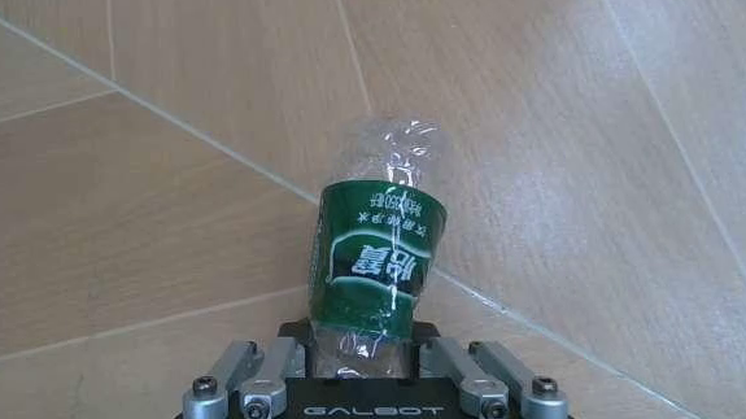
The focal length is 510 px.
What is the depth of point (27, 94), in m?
0.306
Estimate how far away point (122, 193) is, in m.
0.277
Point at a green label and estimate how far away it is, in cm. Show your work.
Location: (379, 227)
Endpoints: (359, 329), (388, 182)
Size in the image = √((388 − 359)² + (329 − 182)²) = 150 px
Actual size ≈ 5.0 cm
Distance from the camera = focal length × actual size ÷ size in the image = 510 × 5.0 ÷ 150 = 17.0 cm
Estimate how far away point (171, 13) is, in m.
0.313
